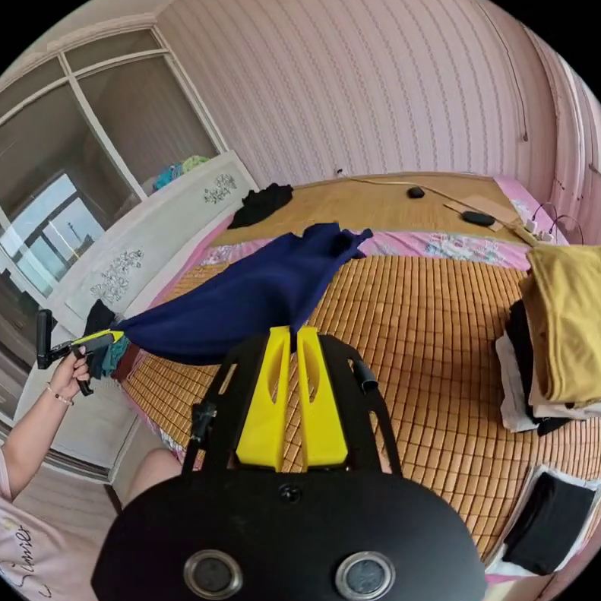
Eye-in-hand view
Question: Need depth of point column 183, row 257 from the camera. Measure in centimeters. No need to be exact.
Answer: About 154 centimeters

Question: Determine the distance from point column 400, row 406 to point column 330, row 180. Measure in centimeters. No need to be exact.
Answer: About 190 centimeters

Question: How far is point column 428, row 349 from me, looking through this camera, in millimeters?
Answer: About 505 millimeters

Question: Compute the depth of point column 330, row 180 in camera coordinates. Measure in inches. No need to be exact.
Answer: About 70 inches

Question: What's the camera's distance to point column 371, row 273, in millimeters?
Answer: About 785 millimeters

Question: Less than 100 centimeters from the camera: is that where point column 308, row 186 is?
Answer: No

